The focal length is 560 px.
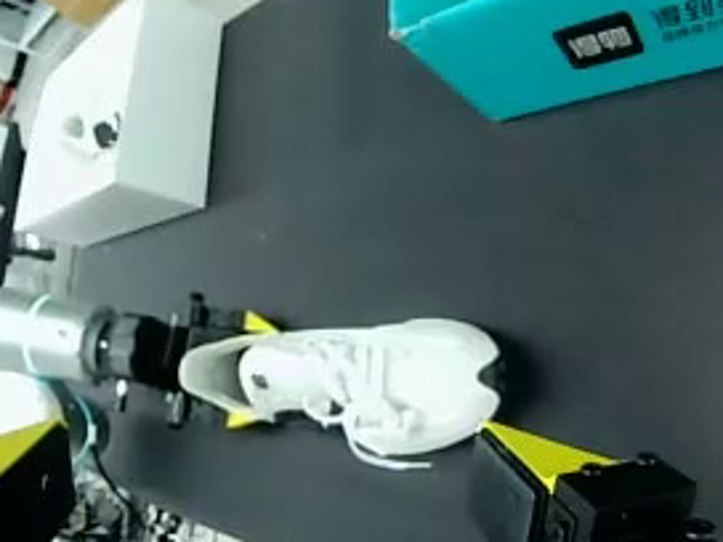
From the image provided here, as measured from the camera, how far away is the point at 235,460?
599 mm

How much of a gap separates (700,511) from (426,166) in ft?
1.232

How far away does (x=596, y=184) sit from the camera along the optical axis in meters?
0.408

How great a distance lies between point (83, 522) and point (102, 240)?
1726mm

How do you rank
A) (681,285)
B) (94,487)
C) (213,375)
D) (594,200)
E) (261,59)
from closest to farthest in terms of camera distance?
(681,285) < (594,200) < (213,375) < (261,59) < (94,487)

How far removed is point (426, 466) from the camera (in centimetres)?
45.2

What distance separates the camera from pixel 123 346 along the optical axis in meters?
0.486

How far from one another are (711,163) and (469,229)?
212 mm

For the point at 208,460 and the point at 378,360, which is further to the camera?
the point at 208,460

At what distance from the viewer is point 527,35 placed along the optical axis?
1.117 feet

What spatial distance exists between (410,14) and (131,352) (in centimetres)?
37.9

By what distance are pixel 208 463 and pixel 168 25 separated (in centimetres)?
57.9

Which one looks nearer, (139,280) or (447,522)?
(447,522)

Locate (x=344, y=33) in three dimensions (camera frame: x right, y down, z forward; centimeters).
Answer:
(-1.4, -27.3, 60.9)

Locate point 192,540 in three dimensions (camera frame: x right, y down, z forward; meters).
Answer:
(-0.552, 0.952, 1.738)

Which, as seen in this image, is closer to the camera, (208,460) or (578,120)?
(578,120)

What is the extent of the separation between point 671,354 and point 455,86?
256mm

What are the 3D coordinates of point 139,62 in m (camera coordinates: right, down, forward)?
(-0.279, -0.267, 0.644)

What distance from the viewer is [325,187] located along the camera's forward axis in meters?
0.587

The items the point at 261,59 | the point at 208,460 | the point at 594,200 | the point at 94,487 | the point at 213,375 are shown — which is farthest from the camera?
the point at 94,487

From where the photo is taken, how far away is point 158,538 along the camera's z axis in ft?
5.928

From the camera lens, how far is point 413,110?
533mm

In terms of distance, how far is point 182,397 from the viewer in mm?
548
